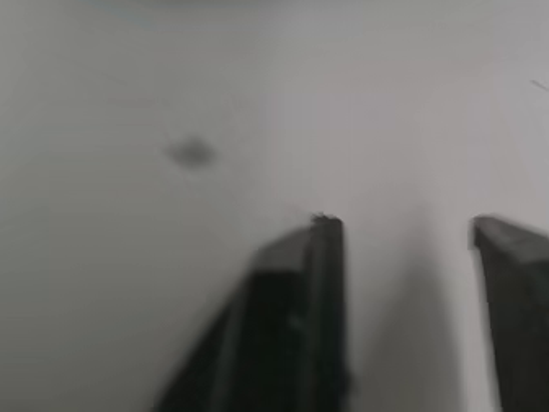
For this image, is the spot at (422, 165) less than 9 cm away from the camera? nope
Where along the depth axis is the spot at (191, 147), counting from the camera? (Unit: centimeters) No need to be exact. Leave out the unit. 11
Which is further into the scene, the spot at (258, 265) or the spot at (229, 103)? spot at (229, 103)
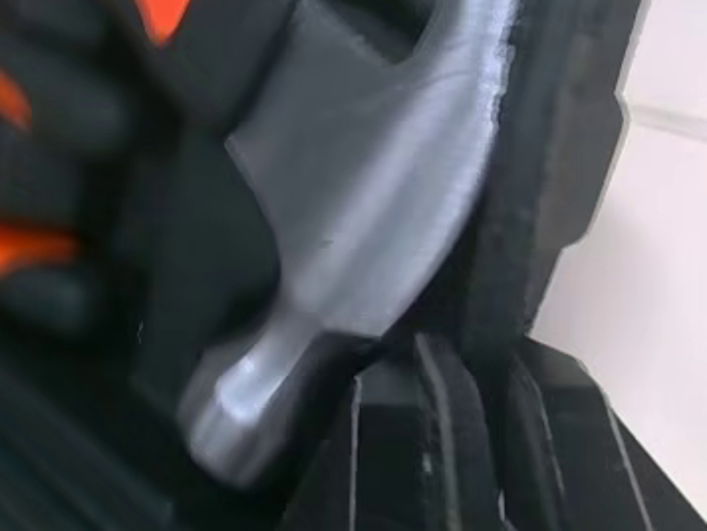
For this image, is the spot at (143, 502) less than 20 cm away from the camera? yep
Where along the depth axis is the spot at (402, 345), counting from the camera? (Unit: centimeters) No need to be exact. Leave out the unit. 9
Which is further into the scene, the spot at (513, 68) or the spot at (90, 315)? spot at (90, 315)
